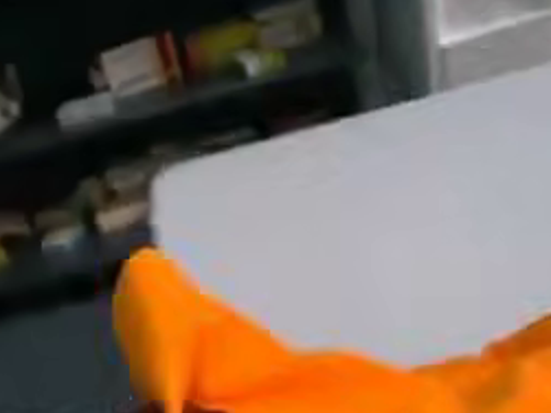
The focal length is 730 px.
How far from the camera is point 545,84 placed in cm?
59.7

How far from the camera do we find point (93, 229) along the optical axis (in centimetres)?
189.1

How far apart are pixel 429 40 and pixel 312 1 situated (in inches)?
12.23

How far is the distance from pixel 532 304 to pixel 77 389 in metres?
1.321

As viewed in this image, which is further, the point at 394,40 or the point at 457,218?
the point at 394,40

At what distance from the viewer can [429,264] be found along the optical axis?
0.439 m

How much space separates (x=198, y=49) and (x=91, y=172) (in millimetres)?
429

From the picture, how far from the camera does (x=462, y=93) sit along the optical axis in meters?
0.612

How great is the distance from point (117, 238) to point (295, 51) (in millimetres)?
635

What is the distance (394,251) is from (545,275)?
3.23 inches

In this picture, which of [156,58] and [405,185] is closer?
[405,185]

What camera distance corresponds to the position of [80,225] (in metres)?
1.886

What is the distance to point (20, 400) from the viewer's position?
152.9 cm

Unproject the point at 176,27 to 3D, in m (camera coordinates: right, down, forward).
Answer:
(-0.244, -0.434, 1.778)

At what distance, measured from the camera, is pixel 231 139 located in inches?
72.08

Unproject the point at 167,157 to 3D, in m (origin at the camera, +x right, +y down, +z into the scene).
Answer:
(-0.274, -0.124, 1.821)

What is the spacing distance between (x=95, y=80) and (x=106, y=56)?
0.067 metres

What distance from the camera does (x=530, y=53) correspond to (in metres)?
1.642

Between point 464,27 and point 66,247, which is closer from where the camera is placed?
point 464,27

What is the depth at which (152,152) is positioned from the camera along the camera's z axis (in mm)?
1843

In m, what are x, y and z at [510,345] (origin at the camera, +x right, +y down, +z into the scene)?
(0.103, 0.063, 0.348)

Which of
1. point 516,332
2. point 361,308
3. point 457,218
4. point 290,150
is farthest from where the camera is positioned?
point 290,150

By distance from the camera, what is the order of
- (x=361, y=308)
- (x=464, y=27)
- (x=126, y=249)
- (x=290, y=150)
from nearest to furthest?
1. (x=361, y=308)
2. (x=290, y=150)
3. (x=464, y=27)
4. (x=126, y=249)
